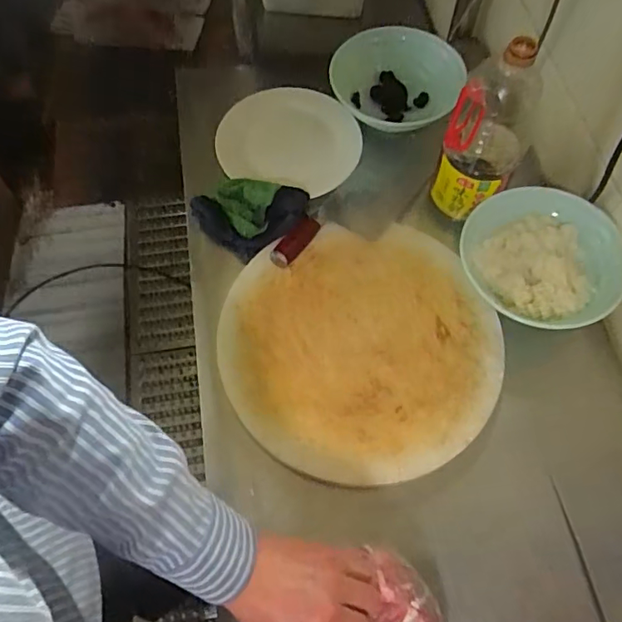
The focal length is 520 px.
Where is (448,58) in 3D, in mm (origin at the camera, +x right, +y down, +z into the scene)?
(233, -427, 888)

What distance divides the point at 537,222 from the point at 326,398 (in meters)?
0.41

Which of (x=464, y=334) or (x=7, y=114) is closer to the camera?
(x=464, y=334)

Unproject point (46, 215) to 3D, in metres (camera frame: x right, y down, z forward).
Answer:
(-0.872, -0.314, 1.727)

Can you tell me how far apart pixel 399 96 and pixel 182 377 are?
3.223 feet

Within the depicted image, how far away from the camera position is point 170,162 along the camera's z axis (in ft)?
5.54

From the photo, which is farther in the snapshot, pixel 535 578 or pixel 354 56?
pixel 354 56

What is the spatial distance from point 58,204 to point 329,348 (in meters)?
1.40

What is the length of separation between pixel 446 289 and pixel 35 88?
1.52m

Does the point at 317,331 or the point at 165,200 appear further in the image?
the point at 165,200

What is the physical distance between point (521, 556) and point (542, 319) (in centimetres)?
30.3

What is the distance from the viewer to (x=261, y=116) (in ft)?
2.96

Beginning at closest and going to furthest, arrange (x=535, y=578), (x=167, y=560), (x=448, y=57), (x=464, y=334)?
(x=167, y=560)
(x=535, y=578)
(x=464, y=334)
(x=448, y=57)

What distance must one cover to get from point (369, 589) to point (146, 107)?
5.114 feet

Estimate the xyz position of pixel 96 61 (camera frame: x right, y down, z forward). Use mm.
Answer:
(-658, -762, 1604)

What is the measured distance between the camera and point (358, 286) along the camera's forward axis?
0.75 metres

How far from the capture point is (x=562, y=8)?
765mm

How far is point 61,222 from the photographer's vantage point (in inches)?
68.58

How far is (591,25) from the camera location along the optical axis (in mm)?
752

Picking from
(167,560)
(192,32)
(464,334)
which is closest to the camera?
(167,560)

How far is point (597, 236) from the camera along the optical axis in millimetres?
740

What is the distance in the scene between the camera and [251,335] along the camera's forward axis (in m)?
0.72

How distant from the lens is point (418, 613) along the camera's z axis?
1.687ft
